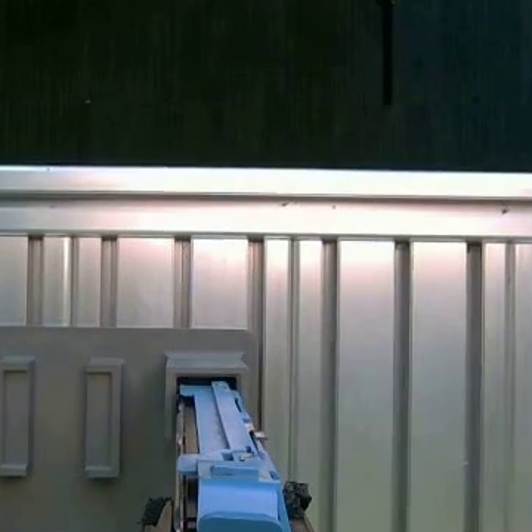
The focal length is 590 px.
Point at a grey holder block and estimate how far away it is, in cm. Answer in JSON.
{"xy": [104, 373], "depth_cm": 29.9}
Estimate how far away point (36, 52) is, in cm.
113.2
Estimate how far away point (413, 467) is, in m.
0.32
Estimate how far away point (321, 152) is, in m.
1.12
